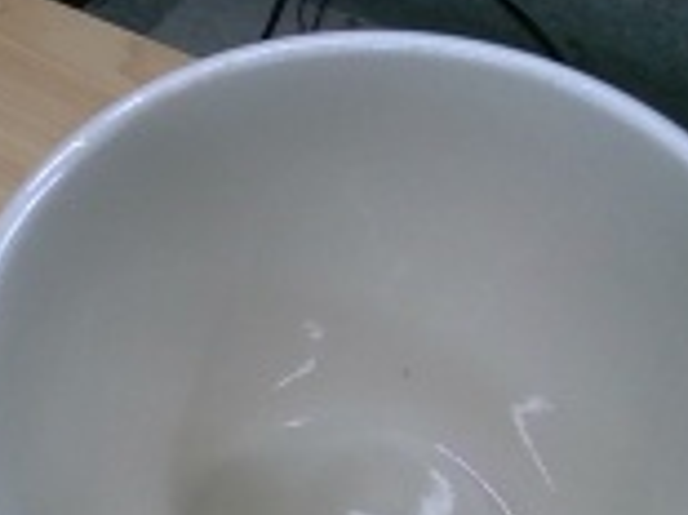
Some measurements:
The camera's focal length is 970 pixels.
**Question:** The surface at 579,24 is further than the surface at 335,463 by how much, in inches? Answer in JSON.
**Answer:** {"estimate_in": 56.0}

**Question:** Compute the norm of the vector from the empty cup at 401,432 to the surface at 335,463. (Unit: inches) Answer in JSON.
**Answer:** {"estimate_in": 0.3}

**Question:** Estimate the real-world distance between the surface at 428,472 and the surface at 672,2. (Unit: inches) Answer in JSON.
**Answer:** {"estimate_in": 63.6}

